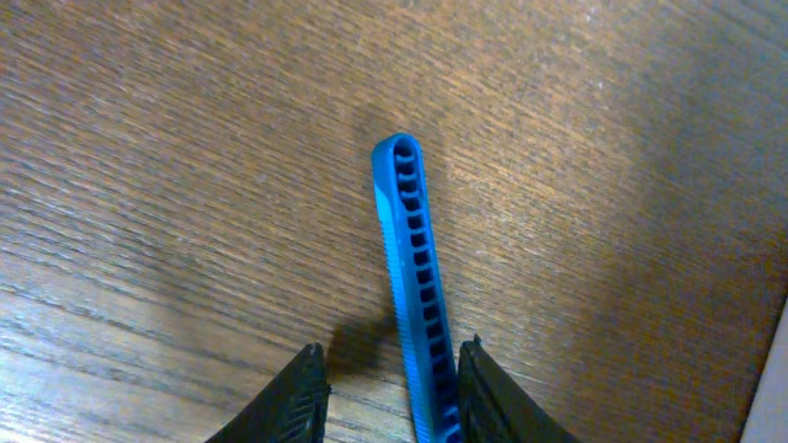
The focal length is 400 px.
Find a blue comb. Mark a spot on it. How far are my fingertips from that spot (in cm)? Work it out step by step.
Where the fingertips would meet: pixel (391, 364), depth ≈ 9.5 cm
Blue comb: pixel (398, 166), depth ≈ 10.0 cm
Ahead = object depth − fingertip depth = 10.0 − 9.5 = 0.5 cm
Right of the fingertips ≈ 0.2 cm
Down from the fingertips ≈ -4.8 cm
Total distance = √(ahead² + right² + down²) = √(0.5² + 0.2² + (-4.8)²) = 4.8 cm
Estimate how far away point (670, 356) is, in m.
0.118
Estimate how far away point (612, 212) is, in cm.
11.8
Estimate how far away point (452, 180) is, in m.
0.111
